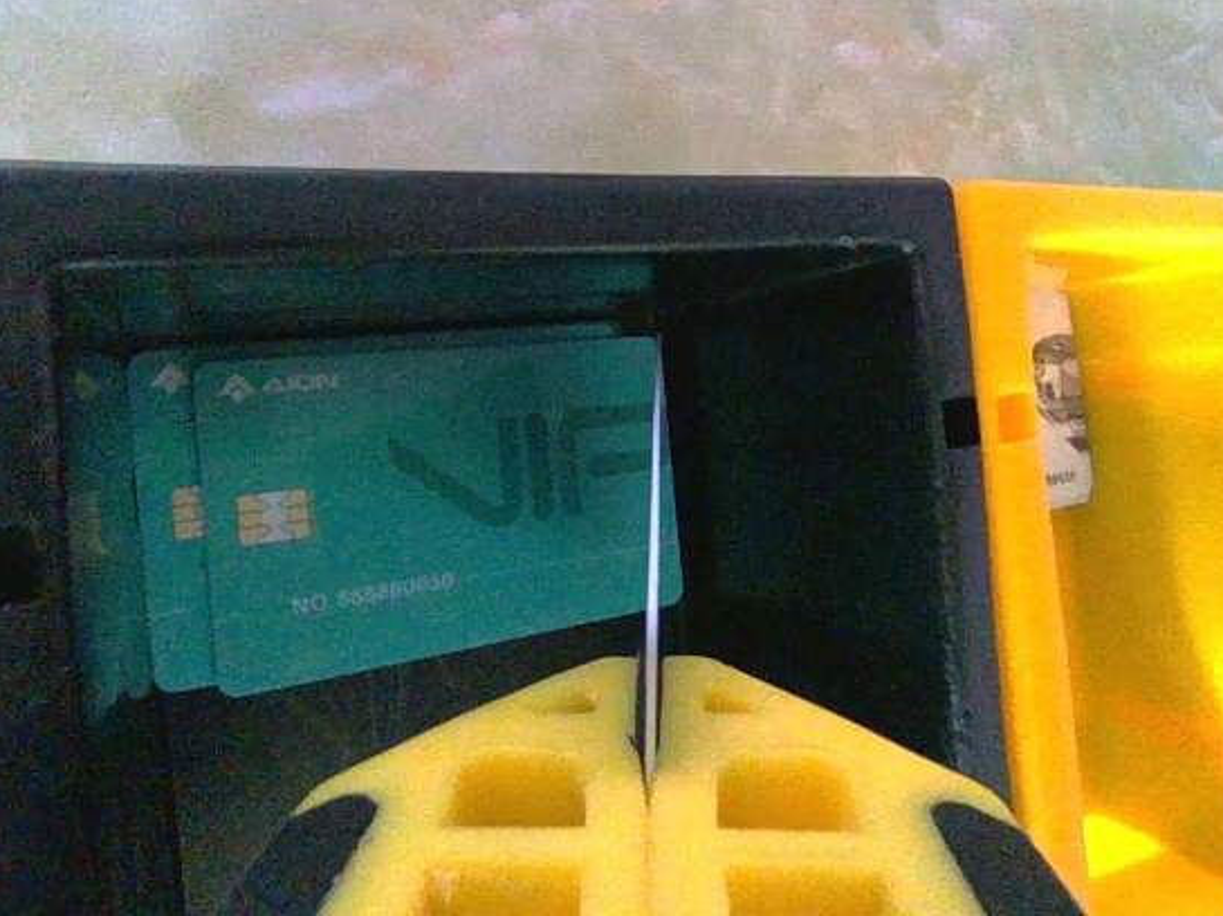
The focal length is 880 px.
If a grasp were aimed at the exact centre of this view, on which side of the teal card at [162, 405] would the gripper close, right or left?
(a) left (b) right
Answer: b
In which direction, leftward or rightward from the camera, would a sideways sweep of the teal card at [162, 405] bring it into contact with the teal-green credit card at [411, 501]?
(a) rightward (b) leftward
Answer: a
To slide the teal-green credit card at [411, 501] to the horizontal centre of the photo, which way should it move, left or right?
(a) left (b) right
Answer: b
